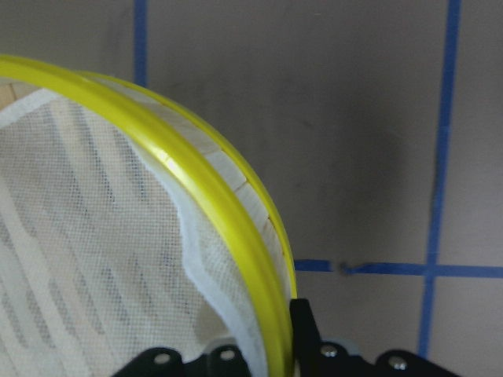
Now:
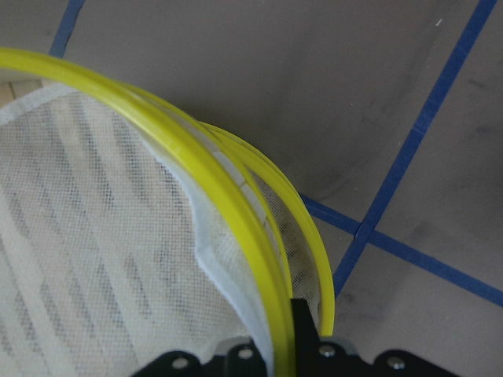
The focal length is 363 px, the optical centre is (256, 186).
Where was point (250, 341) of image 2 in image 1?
on the gripper
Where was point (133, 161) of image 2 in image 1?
moved
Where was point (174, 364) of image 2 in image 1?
on the gripper
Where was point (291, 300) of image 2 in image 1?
on the gripper
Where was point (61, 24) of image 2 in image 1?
out of view
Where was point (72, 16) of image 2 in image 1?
out of view
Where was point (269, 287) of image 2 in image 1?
moved
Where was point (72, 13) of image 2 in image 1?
out of view
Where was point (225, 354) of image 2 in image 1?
on the gripper
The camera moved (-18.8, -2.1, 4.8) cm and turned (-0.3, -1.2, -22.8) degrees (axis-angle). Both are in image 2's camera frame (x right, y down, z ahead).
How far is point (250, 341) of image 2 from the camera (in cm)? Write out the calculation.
In image 1: it moves with the camera, so can't triangulate
Depth by eye ≈ 11.9 cm
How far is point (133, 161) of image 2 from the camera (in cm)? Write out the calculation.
In image 1: it moved, so can't triangulate
Depth by eye ≈ 18.3 cm
